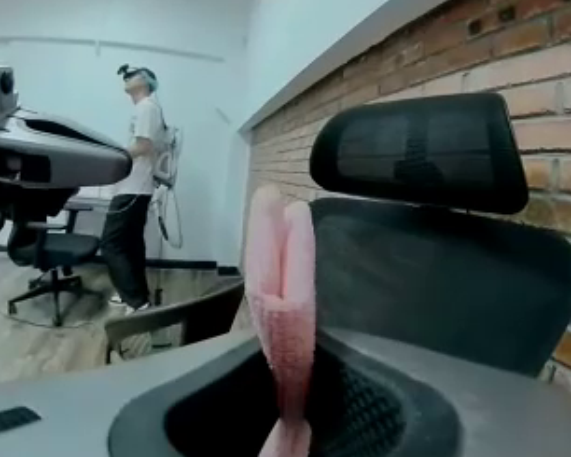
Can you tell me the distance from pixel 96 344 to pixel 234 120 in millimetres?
2290

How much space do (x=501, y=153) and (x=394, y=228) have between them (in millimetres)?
259

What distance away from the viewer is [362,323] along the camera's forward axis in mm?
537

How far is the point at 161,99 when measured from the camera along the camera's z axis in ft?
8.322

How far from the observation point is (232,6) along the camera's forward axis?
2475 mm

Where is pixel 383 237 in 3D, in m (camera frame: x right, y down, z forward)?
(0.192, 0.021, 0.540)

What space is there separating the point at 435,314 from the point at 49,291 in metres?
2.382

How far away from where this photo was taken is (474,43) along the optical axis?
0.416 m

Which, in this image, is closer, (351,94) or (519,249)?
(519,249)

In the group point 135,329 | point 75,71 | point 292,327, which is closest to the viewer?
point 292,327

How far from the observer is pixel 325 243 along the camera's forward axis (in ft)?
2.042

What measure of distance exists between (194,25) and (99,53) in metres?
1.056

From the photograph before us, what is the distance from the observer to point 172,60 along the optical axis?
2.469 metres

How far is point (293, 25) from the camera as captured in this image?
1.072 meters

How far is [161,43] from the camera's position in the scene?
94.25 inches

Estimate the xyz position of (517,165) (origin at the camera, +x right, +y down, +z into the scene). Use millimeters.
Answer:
(279, -67, 273)

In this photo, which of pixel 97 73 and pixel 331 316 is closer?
pixel 331 316
